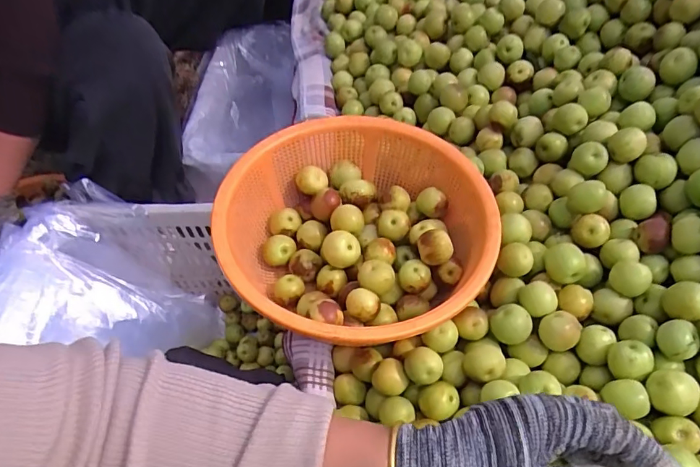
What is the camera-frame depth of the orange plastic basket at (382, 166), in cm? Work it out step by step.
Edges: (211, 227), (502, 229)
Physical size parallel to the image plane: about 29.5 cm
Size in the image = sqrt((502 - 211)^2 + (229 - 227)^2) = 291 px
Focal length: about 480 px
Distance from the camera = focal length * physical size / size in the image = 480 * 29.5 / 291 = 48.7 cm
